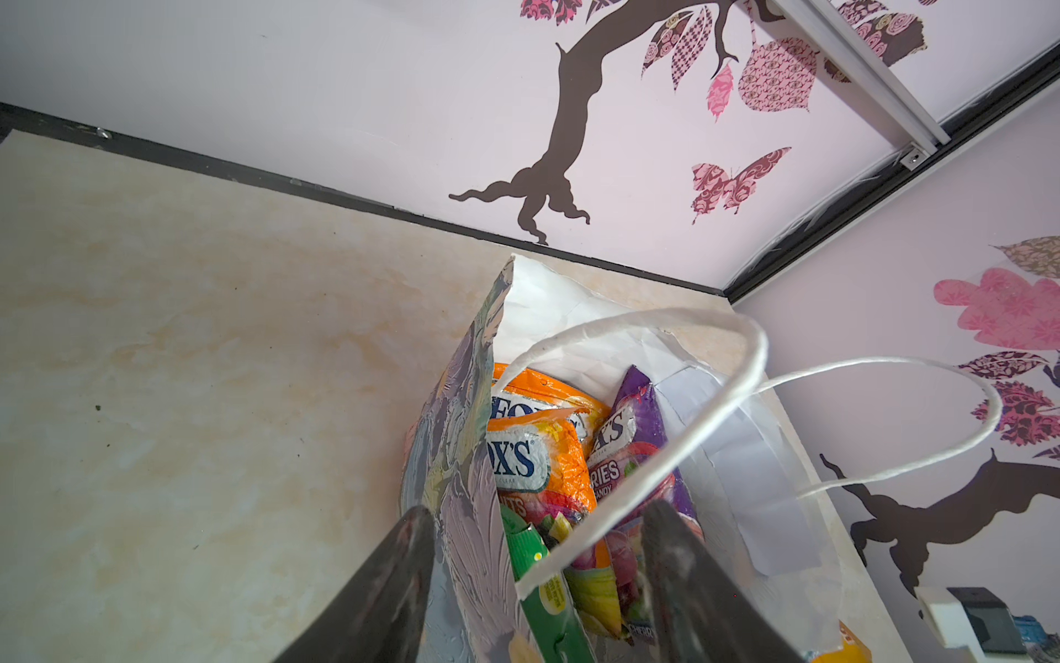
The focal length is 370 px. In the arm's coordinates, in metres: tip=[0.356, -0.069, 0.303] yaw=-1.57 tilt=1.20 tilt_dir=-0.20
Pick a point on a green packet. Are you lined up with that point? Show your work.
Green packet: pixel (550, 611)
Spot straight below the gripper: (463, 563)
Error right in the picture ≈ 0.059 m
Error up in the picture ≈ -0.010 m
Picture right, in the arm's axes = (cos(yaw), sin(yaw)) = (cos(-1.57), sin(-1.57)) = (0.001, -1.000)
Picture up, in the arm's axes = (-sin(yaw), cos(yaw)) = (1.000, 0.001)
Move = error right × picture right + error up × picture up = 0.059 × (0.001, -1.000) + (-0.010) × (1.000, 0.001) = (-0.010, -0.059) m
Target = tip + move = (0.356, -0.069) + (-0.010, -0.059) = (0.346, -0.128) m
Length of the move = √((-0.010)² + (-0.059)²) = 0.060 m
Lined up (within 0.02 m)? 0.060 ≥ 0.02, so no
